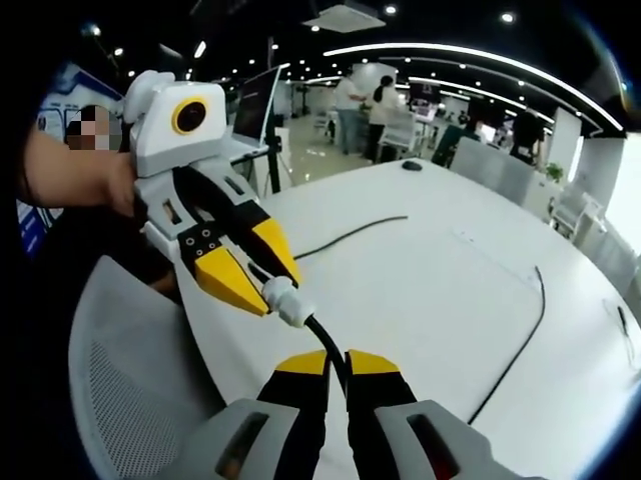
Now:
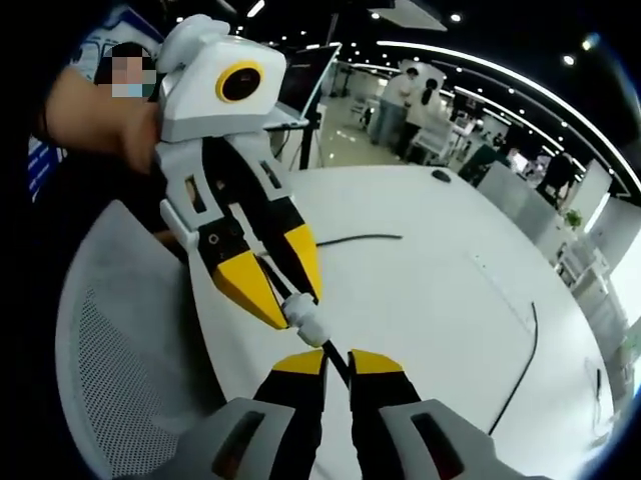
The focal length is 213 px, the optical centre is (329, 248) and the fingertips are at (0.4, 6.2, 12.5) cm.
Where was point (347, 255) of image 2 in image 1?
[331, 257]
